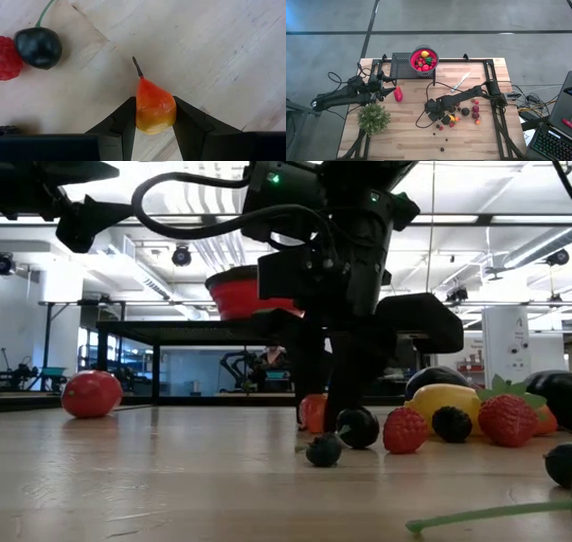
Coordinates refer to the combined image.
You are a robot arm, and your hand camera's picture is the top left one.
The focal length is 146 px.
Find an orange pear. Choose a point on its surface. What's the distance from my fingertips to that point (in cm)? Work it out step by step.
Where the fingertips would meet: at (156, 104), depth ~ 10.9 cm
Orange pear: at (153, 107), depth ~ 8.5 cm
Ahead = object depth - fingertip depth = 8.5 - 10.9 = -2.4 cm
Right of the fingertips ~ -0.4 cm
Down from the fingertips ~ -0.2 cm
Total distance = sqrt(ahead**2 + right**2 + down**2) = sqrt((-2.4)**2 + (-0.4)**2 + (-0.2)**2) = 2.4 cm
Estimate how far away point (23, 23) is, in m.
0.093
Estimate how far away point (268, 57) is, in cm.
11.8
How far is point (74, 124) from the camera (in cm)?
10.5
